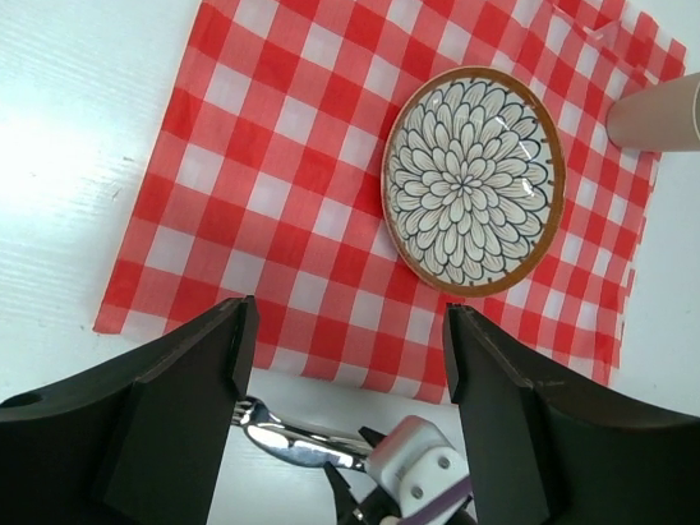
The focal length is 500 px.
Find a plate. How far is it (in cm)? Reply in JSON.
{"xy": [473, 182], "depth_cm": 48.0}
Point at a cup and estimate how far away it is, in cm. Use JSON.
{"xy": [673, 111], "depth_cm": 48.7}
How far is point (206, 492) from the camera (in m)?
0.12
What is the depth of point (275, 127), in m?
0.40
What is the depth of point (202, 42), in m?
0.36
